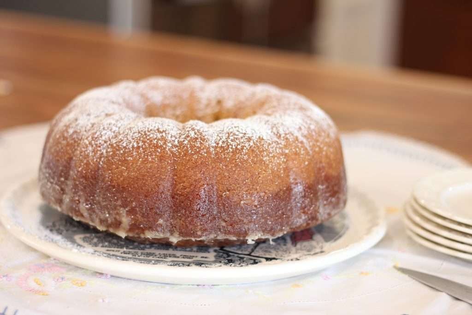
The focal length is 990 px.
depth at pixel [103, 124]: 82.3 centimetres
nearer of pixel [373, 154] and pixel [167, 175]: Pixel [167, 175]
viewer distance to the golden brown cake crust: 78.7 centimetres
